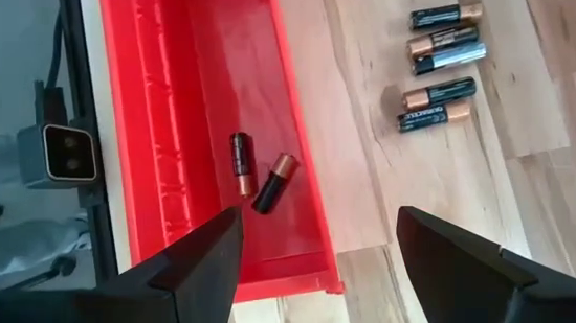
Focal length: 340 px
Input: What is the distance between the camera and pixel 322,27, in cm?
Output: 27.2 centimetres
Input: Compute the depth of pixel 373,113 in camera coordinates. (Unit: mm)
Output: 258 millimetres
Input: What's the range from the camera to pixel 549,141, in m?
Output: 0.232 metres
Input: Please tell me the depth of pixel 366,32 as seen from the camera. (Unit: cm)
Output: 26.5 centimetres
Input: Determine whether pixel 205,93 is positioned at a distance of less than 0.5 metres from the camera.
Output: yes
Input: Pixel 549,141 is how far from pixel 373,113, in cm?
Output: 12.3 centimetres
